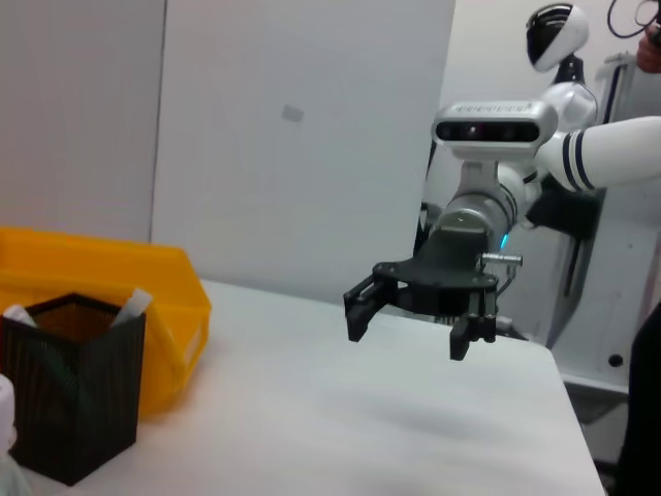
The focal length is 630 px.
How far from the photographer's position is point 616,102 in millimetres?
1908

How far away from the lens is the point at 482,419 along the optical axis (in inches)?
24.35

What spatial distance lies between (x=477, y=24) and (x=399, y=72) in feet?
5.746

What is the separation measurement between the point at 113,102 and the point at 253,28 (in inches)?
8.78

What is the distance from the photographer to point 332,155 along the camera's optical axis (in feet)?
2.962

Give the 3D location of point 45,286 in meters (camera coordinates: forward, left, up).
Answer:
(0.503, 0.220, -0.028)

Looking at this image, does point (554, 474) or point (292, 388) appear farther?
point (292, 388)

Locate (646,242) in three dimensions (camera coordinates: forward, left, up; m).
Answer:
(1.937, -0.982, 0.026)

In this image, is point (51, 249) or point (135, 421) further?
point (51, 249)

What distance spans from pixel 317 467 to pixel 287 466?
0.024 meters

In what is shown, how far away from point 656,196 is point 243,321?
1582mm

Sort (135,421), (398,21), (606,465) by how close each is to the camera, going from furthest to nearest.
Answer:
(606,465) → (398,21) → (135,421)

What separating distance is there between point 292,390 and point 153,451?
168mm

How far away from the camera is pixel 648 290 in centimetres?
196.2

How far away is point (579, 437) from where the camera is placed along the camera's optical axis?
609mm

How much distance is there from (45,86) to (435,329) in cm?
55.7

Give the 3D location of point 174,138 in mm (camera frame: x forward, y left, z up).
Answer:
(928, 219, 165)

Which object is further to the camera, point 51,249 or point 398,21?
point 398,21

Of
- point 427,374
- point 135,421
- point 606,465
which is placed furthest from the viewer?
point 606,465

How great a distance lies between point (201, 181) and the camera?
93.7cm

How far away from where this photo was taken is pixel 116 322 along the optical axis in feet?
1.552

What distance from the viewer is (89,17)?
2.363ft

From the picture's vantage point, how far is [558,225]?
2009mm
